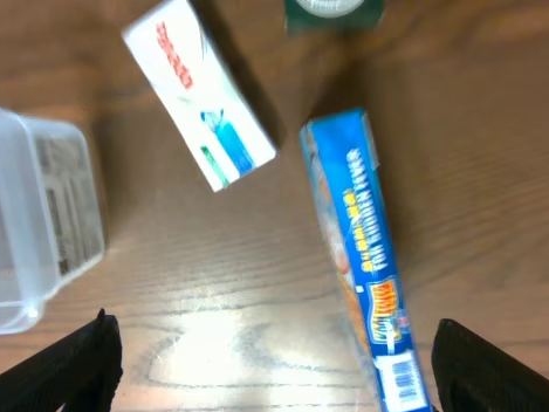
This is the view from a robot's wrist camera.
Measure the gap from the fingertips to the blue-lettered packet near column 335, row 136. -> Around 4.3 inches, I'd say.
How far is the container near column 41, row 222 laterally from where the fingertips are? -> Looks like 5.3 inches left.
How far is the white Panadol cardboard box near column 171, row 47 from the end effector fingertips? -> 8.6 inches in a straight line.
